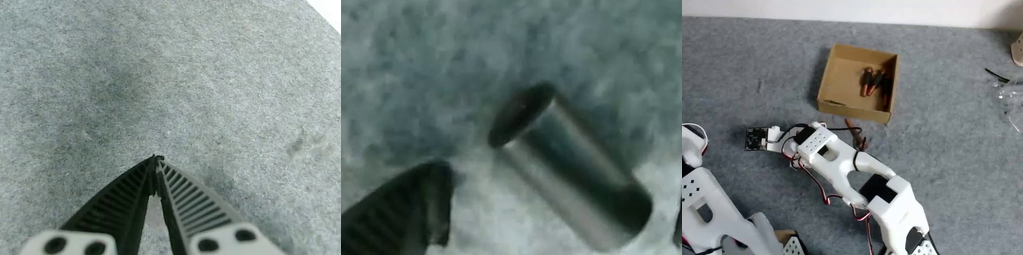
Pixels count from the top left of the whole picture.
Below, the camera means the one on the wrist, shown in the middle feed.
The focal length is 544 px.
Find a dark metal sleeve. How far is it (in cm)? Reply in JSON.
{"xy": [571, 184], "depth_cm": 11.0}
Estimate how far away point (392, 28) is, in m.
0.110
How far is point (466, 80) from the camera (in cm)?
11.5
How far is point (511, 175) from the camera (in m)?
0.123
